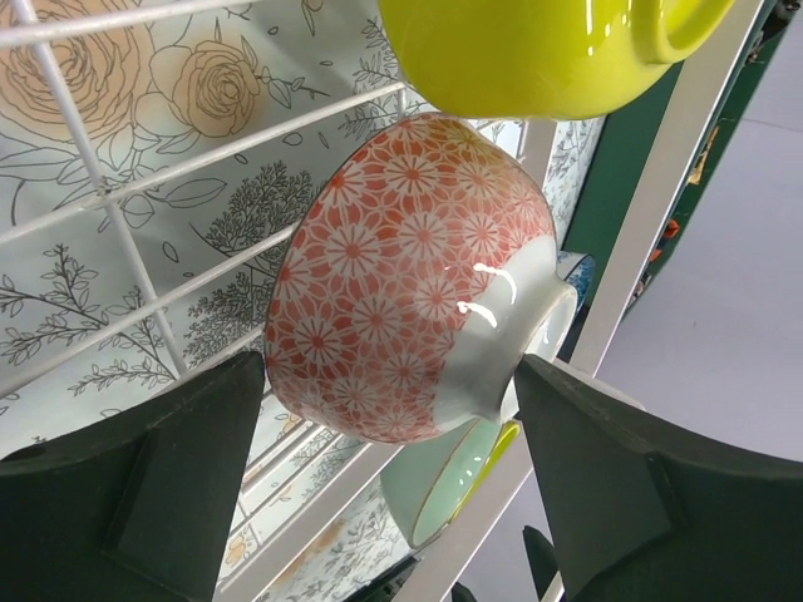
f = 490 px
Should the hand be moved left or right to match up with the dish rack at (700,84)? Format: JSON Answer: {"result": "right"}
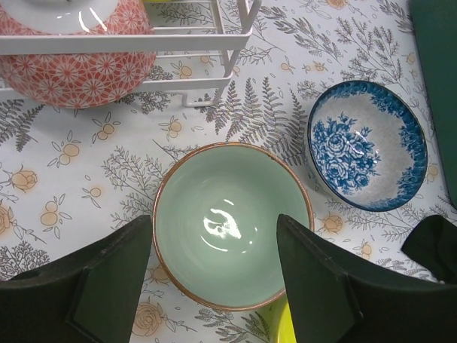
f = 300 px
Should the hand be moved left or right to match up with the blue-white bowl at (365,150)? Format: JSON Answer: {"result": "right"}
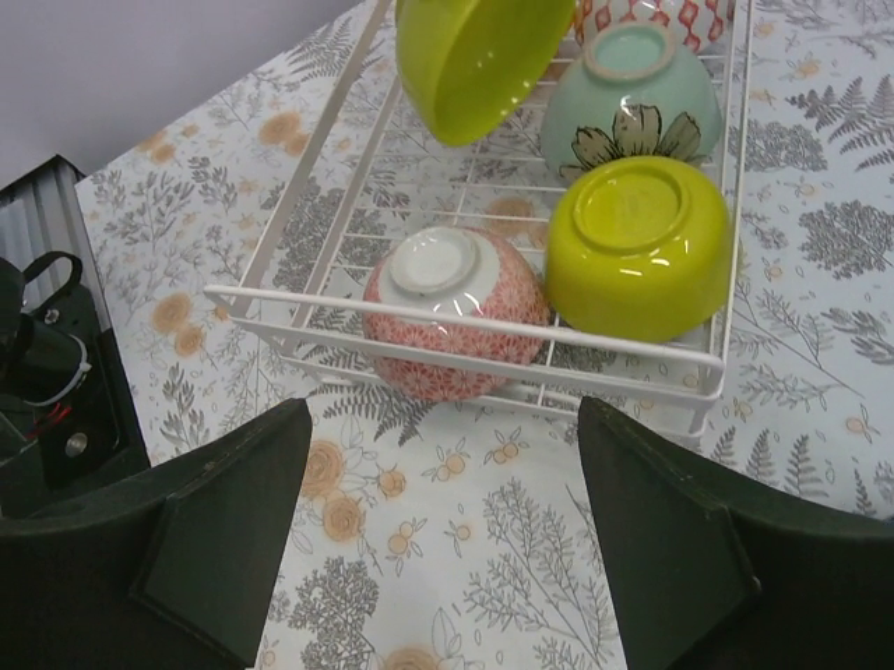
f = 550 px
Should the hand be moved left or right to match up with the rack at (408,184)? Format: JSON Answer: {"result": "left"}
